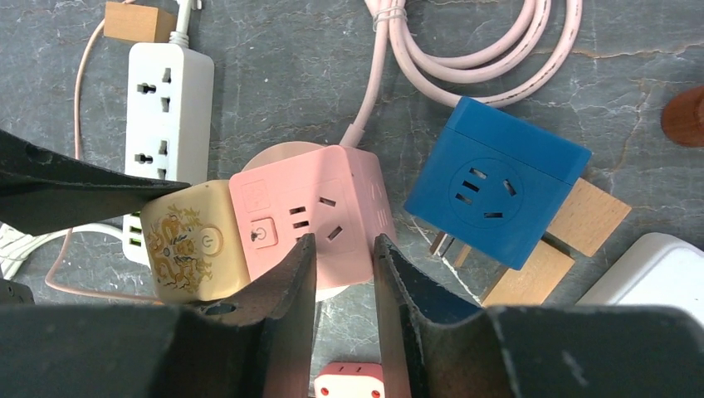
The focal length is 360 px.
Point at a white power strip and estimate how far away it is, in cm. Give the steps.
Position in the image: (172, 72)
Endpoints: (127, 109), (210, 115)
Size in the image = √((210 − 127)² + (115 − 109)²) = 83 px
Actual size ≈ 5.7 cm
Depth = focal length × actual size ÷ size in the image = 360 × 5.7 ÷ 83 = 24.7 cm
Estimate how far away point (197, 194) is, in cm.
17.1
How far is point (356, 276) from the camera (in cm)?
14.9
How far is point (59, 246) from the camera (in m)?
0.34
